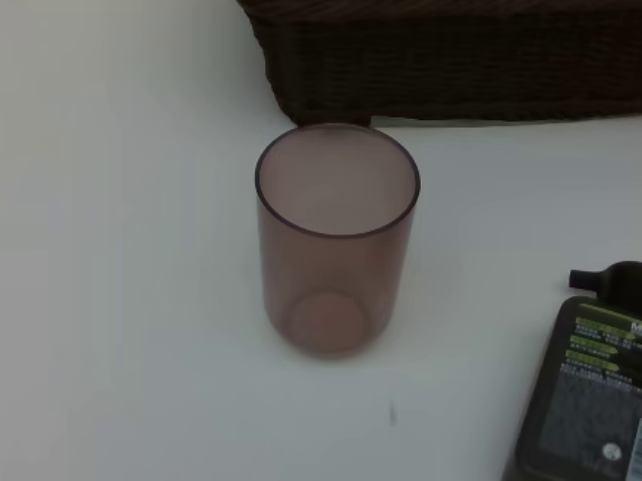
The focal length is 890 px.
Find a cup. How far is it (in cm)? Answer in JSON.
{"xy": [336, 241], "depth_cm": 35.4}
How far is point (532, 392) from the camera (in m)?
0.40
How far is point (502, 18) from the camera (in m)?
0.46
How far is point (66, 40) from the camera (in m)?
0.56
